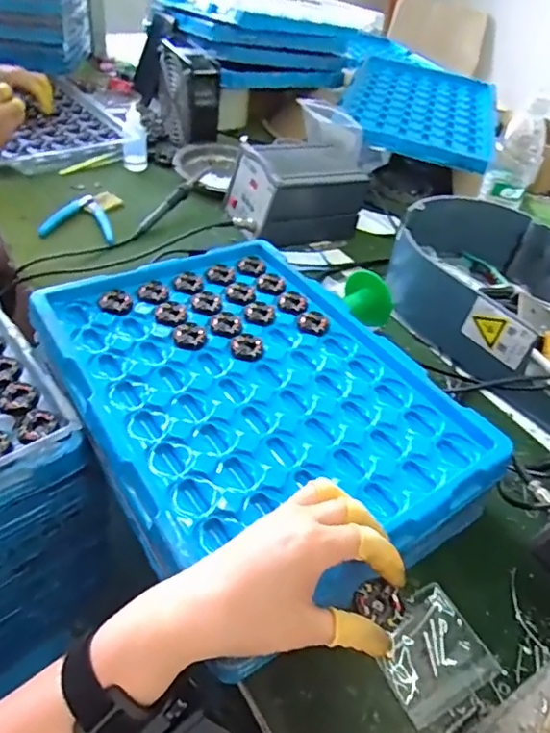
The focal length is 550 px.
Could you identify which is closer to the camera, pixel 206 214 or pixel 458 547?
pixel 458 547

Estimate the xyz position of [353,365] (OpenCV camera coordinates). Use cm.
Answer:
(7.4, -0.1, 51.6)

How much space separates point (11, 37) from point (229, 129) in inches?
17.96

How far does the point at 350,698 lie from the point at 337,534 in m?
0.14

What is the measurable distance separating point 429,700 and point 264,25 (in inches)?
38.07

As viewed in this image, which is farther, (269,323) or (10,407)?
(269,323)

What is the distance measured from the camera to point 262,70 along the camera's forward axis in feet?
3.22

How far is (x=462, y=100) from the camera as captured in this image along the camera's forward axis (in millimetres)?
1040

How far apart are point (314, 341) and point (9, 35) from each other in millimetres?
954

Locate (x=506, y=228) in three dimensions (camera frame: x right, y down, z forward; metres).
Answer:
(0.310, -0.185, 0.734)

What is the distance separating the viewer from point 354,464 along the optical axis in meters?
0.43

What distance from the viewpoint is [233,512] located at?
1.303 feet

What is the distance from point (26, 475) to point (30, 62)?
0.98 metres

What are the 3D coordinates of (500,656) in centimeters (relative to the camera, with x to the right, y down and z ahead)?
(16.3, 21.0, 39.7)

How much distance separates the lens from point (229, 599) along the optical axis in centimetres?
29.4

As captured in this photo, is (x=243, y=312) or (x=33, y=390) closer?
(x=33, y=390)

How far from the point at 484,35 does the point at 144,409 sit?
100.12 inches

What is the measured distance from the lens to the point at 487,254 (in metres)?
0.75

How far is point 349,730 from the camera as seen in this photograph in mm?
355

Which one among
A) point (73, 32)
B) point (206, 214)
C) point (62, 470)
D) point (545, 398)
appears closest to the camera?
point (62, 470)

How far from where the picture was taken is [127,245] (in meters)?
0.72

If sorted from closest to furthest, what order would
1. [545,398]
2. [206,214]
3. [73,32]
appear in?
[545,398] → [206,214] → [73,32]

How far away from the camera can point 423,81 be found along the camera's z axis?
1.09 metres
